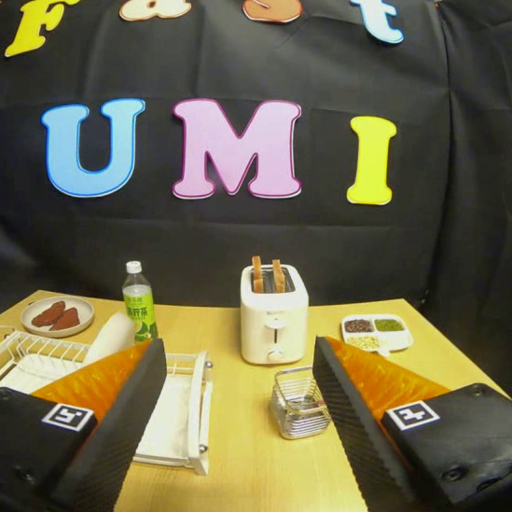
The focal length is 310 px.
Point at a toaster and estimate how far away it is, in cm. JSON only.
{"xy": [272, 311], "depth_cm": 48.7}
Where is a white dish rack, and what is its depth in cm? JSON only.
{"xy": [28, 359], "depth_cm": 43.2}
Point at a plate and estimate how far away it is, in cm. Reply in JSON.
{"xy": [33, 311], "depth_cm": 62.1}
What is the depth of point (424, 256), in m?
0.93
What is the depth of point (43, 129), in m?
0.72
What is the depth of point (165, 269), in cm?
82.4
